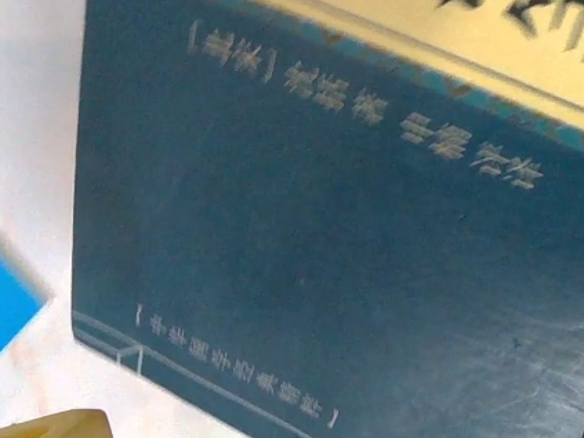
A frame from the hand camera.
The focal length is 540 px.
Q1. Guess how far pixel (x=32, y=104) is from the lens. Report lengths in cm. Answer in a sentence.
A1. Pixel (x=32, y=104) lies at roughly 12 cm from the camera.

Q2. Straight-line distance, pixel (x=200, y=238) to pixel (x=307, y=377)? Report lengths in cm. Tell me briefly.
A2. Straight-line distance, pixel (x=200, y=238) to pixel (x=307, y=377): 3 cm.

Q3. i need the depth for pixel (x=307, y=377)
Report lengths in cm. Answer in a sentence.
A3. Measured from the camera, pixel (x=307, y=377) is 11 cm away.

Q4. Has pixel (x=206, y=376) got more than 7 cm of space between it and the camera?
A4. Yes

